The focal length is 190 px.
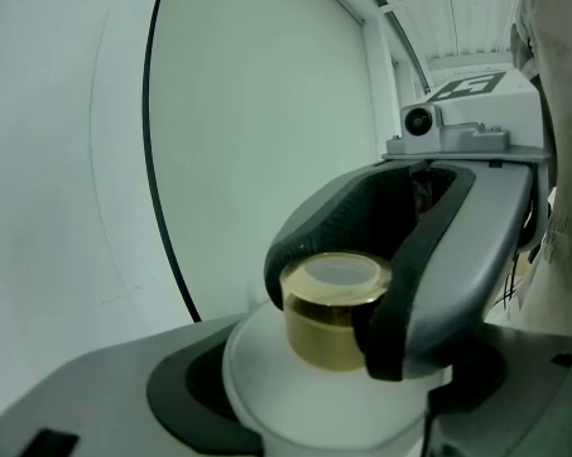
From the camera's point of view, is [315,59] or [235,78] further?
[315,59]

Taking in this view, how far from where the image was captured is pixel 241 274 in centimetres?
63.5

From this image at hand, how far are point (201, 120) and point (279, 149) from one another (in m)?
0.298

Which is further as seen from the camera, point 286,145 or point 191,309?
point 286,145

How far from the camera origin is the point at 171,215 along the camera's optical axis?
1.594ft

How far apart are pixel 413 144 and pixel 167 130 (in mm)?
566

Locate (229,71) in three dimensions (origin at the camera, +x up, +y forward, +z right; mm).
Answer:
(504, 525, -212)

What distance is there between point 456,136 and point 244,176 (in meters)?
0.596

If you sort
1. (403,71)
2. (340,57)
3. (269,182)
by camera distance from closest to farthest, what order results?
(269,182) < (340,57) < (403,71)

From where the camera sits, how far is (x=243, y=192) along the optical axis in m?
0.619

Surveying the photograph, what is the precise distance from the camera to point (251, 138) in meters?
0.618

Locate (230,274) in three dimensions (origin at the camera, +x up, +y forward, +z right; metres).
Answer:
(-0.145, 0.608, -0.178)

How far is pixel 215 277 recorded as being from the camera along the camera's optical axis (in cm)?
57.6

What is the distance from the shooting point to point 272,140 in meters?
0.674

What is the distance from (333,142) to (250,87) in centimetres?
52.1

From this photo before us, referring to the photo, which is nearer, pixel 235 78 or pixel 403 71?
pixel 235 78

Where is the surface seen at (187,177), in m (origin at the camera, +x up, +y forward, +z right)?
(0.134, 0.503, -0.270)

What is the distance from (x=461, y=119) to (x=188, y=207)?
57.7 centimetres

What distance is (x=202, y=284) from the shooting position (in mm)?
552

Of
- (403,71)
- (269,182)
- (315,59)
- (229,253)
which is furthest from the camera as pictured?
(403,71)

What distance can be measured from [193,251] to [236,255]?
13.6 centimetres

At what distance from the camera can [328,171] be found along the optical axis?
0.915 m

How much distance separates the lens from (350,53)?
1001mm
